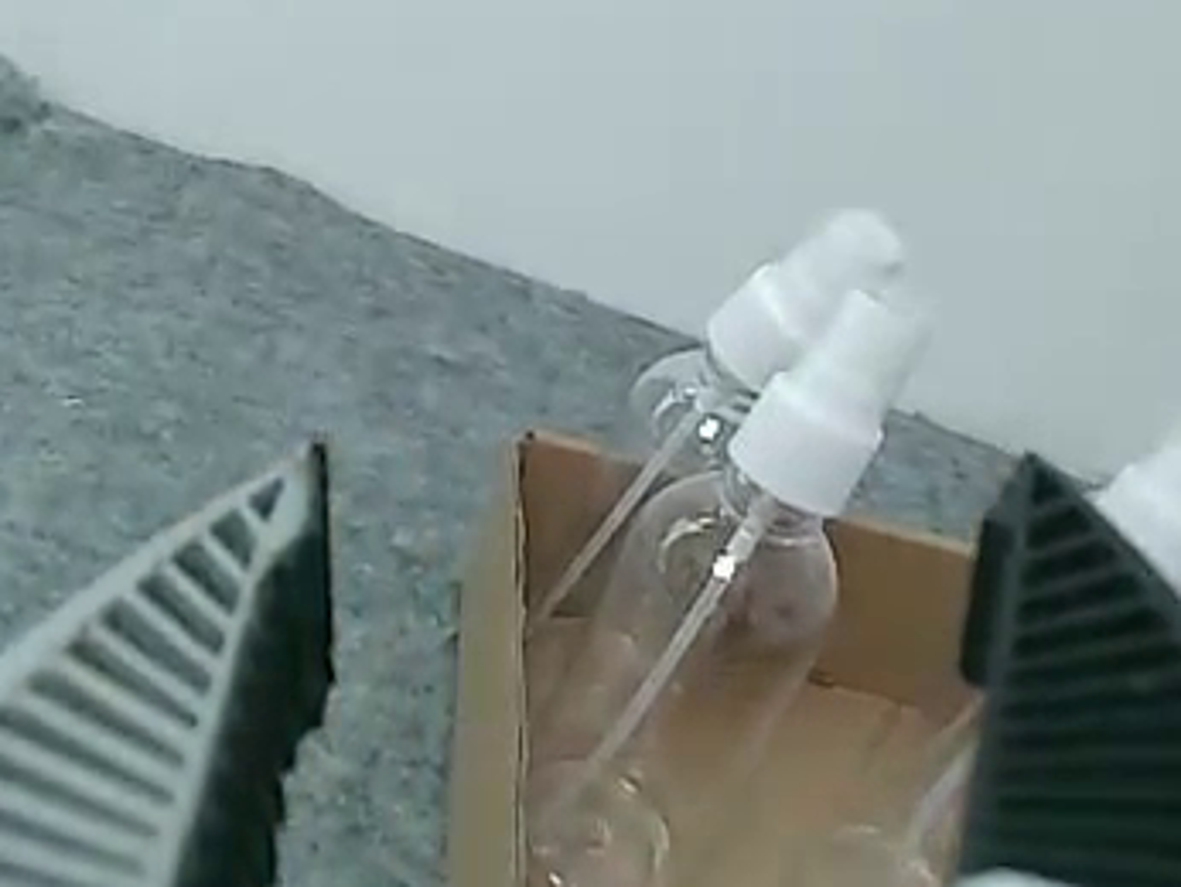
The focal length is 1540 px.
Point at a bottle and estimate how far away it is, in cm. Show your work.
Pixel: (721, 591)
Edges: (623, 556), (816, 649)
Apparent span = sqrt((816 - 623)**2 + (649 - 556)**2) = 214 px
Physical span ~ 4.0 cm
Depth = focal length * physical span / apparent span = 1540 * 4.0 / 214 = 28.8 cm
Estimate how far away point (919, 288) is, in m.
0.518
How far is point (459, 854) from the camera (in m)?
0.304
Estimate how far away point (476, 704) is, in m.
0.329
